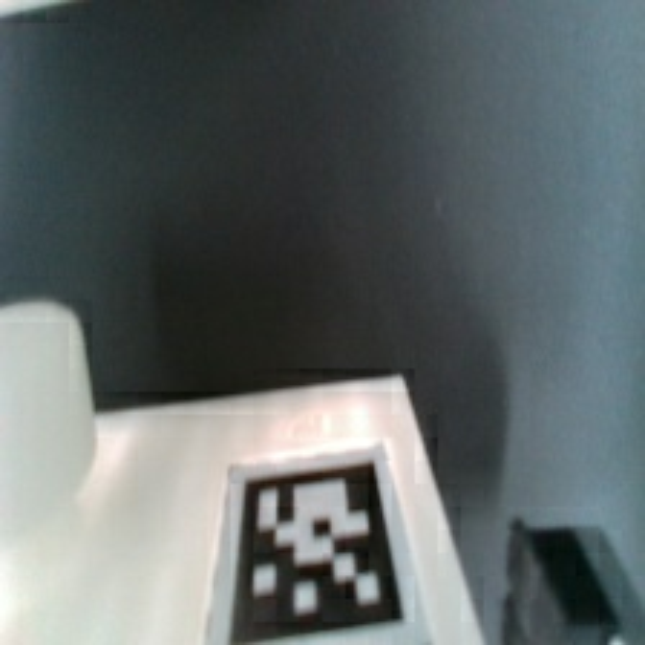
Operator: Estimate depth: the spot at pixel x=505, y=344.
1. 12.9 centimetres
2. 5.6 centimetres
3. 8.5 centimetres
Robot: 3
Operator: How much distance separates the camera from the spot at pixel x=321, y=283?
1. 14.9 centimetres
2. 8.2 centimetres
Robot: 2
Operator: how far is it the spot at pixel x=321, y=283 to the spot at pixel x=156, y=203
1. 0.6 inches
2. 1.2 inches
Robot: 2
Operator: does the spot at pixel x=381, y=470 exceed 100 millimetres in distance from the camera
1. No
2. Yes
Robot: 1
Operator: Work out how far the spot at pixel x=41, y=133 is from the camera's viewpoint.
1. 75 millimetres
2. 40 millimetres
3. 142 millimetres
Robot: 1
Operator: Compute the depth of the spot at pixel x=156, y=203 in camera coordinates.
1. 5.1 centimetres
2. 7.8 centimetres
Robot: 2
